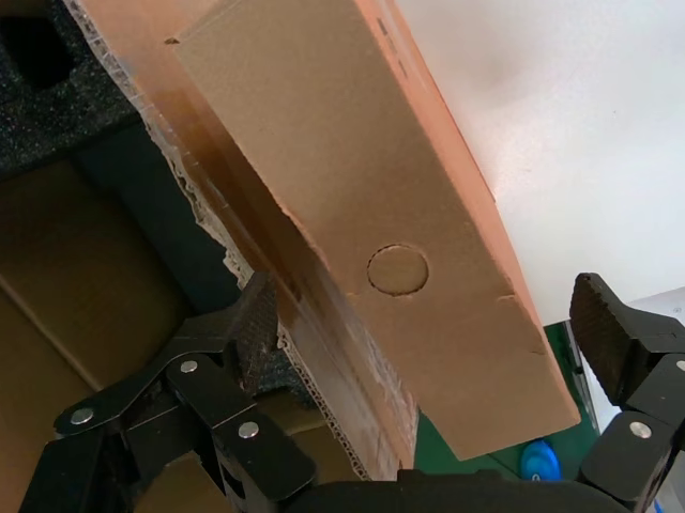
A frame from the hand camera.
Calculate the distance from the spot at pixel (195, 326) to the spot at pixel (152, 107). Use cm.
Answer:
10.0 centimeters
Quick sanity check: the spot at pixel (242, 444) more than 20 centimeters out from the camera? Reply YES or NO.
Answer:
NO
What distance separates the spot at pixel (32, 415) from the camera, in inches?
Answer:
16.3 inches
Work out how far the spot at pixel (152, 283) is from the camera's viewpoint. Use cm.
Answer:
52.2 centimeters
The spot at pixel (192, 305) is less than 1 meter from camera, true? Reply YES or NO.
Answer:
YES
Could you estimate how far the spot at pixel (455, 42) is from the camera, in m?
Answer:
0.334 meters
